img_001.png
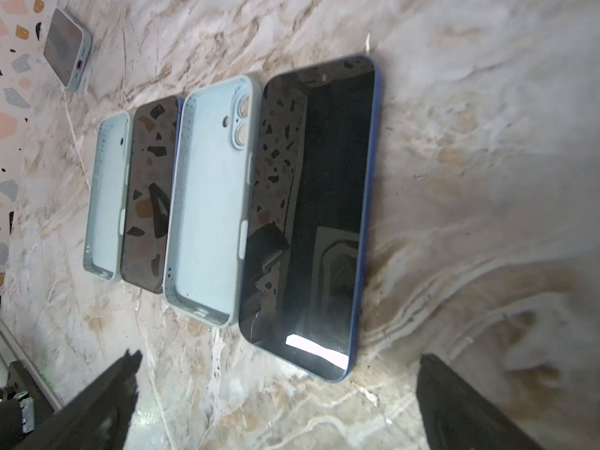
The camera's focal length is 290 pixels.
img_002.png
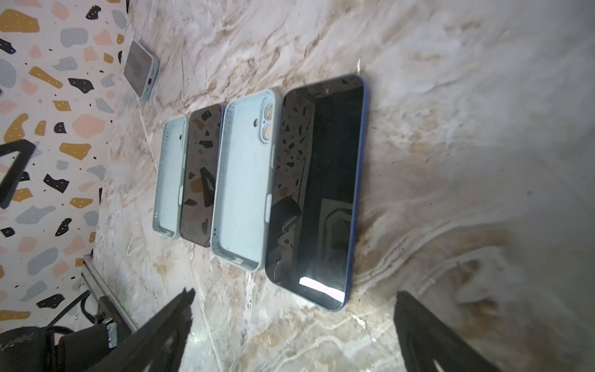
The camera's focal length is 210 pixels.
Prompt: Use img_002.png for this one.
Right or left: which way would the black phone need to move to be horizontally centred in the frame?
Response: Right.

